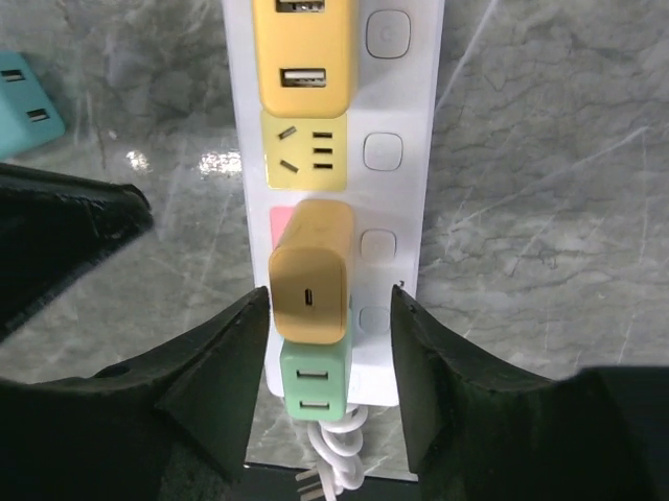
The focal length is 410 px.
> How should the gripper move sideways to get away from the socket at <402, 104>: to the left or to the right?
Left
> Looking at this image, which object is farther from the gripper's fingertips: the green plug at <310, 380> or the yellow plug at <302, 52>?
The yellow plug
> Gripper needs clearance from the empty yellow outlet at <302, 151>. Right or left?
Right
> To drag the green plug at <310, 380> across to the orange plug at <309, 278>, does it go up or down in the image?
Up
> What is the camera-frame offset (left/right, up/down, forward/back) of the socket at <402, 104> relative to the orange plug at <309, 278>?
Right by 3.4 cm; up by 6.4 cm; forward by 0.9 cm
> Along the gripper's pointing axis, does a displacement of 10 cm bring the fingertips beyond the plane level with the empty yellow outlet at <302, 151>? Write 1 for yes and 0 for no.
1
